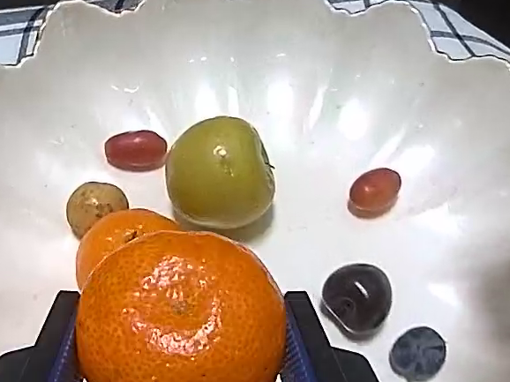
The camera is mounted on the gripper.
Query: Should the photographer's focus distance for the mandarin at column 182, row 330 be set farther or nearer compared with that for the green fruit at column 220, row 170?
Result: nearer
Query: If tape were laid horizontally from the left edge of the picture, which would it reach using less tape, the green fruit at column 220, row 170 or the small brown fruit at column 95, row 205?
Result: the small brown fruit
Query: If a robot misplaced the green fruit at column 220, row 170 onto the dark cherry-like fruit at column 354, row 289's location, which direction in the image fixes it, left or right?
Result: left
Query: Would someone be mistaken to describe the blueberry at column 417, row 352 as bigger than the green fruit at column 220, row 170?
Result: yes
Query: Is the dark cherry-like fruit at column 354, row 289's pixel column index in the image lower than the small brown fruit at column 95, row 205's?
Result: no
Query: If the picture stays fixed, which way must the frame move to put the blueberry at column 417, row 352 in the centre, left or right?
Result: right
